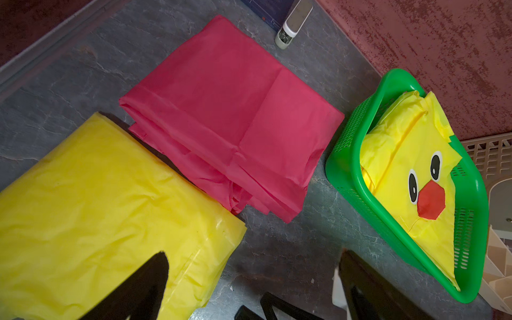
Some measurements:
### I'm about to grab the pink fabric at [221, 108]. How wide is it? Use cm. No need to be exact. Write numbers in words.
Twenty-six centimetres.

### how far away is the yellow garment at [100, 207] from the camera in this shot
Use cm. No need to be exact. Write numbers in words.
Twenty centimetres.

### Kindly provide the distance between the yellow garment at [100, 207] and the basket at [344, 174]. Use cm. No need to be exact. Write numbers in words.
Thirty-three centimetres.

